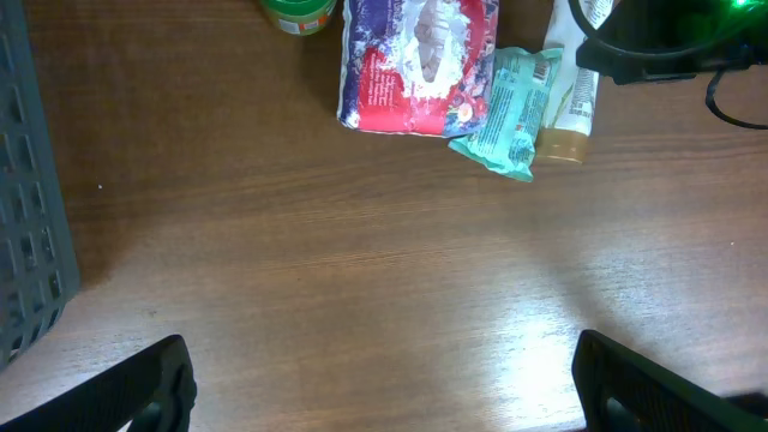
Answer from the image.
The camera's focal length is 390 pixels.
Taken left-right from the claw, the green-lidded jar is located 2.6 in to the left.
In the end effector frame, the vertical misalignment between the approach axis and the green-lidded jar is 3.1 in up.
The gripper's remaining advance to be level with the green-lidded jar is 10.3 in.
